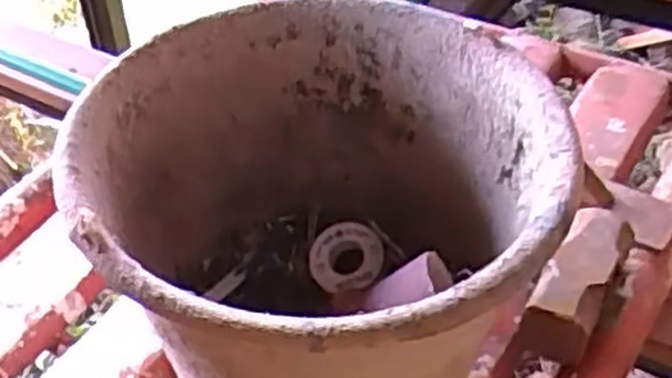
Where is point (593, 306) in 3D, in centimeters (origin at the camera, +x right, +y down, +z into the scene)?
(17.0, 7.9, 60.0)

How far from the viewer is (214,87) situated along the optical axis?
0.593 metres

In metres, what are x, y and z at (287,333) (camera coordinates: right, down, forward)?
(-0.021, 0.062, 0.371)

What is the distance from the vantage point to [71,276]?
655 millimetres

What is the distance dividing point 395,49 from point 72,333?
330mm

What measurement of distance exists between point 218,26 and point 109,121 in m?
0.100

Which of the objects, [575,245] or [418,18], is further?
[575,245]

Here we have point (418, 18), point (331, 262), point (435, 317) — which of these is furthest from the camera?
point (331, 262)

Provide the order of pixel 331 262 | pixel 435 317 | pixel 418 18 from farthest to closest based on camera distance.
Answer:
1. pixel 331 262
2. pixel 418 18
3. pixel 435 317

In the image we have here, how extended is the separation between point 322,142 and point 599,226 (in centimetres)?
20.6

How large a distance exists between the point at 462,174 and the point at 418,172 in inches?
1.71

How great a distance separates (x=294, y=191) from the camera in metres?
0.650

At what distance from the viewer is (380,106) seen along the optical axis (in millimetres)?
616

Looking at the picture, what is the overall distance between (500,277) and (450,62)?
0.200 meters

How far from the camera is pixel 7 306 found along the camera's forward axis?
640 millimetres

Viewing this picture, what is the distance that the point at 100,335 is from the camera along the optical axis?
2.046ft

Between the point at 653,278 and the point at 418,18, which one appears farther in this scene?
the point at 653,278

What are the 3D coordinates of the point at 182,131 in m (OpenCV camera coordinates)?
(-0.105, -0.040, 0.585)

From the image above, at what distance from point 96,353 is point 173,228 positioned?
0.108 m

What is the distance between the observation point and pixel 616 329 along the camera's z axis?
62.3 centimetres

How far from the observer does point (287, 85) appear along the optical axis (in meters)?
0.619

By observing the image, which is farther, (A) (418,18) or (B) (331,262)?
(B) (331,262)

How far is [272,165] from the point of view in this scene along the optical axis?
0.641 m
